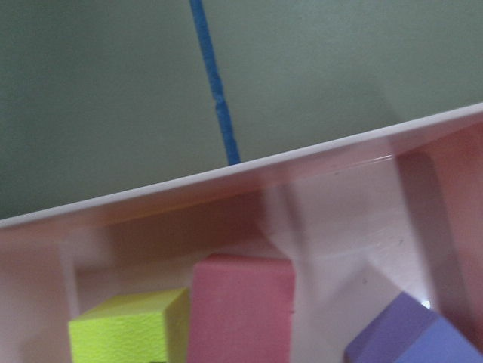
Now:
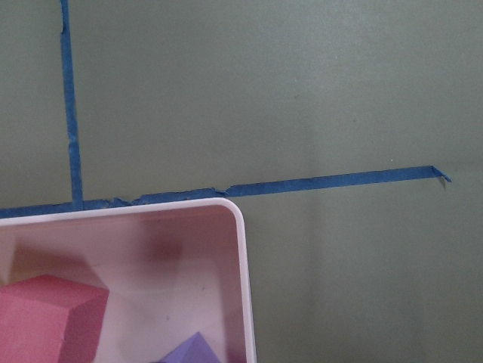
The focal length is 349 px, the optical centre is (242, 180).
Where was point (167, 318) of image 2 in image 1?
[365, 281]
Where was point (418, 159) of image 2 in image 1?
out of view
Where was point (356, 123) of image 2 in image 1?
out of view
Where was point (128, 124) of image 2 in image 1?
[281, 73]
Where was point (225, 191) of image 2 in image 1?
hidden
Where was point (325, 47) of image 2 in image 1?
out of view
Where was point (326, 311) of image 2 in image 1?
out of view
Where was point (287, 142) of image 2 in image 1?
[468, 66]
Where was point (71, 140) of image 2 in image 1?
[217, 100]
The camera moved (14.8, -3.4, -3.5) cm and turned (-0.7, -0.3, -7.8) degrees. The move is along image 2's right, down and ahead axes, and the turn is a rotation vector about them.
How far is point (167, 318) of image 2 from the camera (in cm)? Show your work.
Match in image 1: (365, 281)
Lens distortion: small
Corrected for the turn = (365, 281) rotated by (0.7, 0.3, 7.8) degrees = (352, 292)
Parallax in x = 352 − 167 = 185 px
Pixels from centre = 352 − 242 = 110 px
Depth = (focal length × move right − pixels from centre × move ahead) / parallax = (349 × 14.8 − 110 × (-3.5)) / 185 = (5165.2 − (-385)) / 185 = 5550.2 / 185 = 30.0 cm
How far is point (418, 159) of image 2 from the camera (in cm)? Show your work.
Match in image 1: out of view, so can't triangulate
Depth ≈ 29.1 cm
